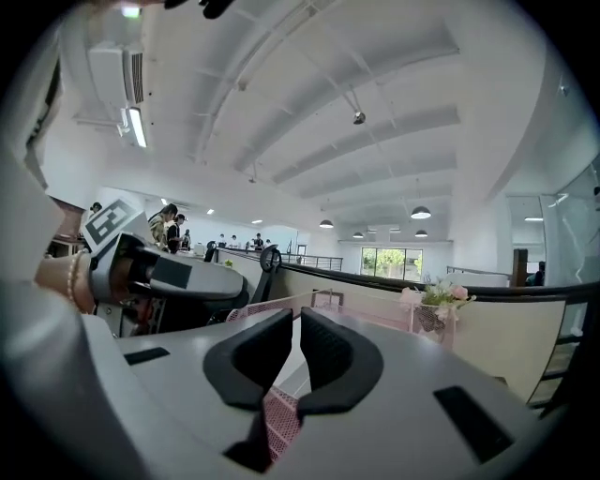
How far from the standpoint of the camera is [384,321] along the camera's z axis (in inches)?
11.43

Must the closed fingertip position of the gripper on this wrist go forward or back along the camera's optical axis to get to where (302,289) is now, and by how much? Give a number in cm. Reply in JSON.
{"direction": "forward", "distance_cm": 75.9}

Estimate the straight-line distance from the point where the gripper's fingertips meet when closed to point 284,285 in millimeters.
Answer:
950

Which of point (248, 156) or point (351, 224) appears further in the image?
point (351, 224)

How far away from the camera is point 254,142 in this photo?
9.782ft

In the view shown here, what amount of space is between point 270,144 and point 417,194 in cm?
461.6

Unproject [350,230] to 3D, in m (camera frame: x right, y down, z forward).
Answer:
(2.322, -0.335, 6.088)

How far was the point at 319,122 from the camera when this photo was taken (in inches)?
93.60

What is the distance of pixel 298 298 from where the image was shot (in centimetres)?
30.5

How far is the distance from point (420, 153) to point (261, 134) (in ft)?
12.15

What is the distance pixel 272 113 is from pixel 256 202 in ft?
9.97

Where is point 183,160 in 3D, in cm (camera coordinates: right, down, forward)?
(-358.5, -240.8, 339.2)

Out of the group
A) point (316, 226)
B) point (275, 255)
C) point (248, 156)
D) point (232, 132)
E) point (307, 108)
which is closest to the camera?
point (275, 255)

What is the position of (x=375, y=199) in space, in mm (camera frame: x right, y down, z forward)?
(2755, -1370, 4588)

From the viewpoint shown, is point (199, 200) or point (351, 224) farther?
point (351, 224)

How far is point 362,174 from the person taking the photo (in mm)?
3785

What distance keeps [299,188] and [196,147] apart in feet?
11.84

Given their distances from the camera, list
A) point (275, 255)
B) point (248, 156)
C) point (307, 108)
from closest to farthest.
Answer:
point (275, 255), point (307, 108), point (248, 156)

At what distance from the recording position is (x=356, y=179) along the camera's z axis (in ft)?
13.21

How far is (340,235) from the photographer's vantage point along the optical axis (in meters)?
6.13

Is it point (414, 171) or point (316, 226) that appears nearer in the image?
point (414, 171)

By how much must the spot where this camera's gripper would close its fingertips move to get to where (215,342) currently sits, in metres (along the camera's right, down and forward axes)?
(-0.033, -0.002, -0.052)

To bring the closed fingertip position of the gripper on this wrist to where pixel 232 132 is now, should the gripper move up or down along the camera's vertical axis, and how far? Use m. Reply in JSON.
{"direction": "up", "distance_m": 2.442}

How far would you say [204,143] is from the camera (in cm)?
287.9

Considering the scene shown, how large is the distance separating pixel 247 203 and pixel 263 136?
2446mm

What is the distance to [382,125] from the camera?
213.9cm

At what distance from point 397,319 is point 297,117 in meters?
3.17
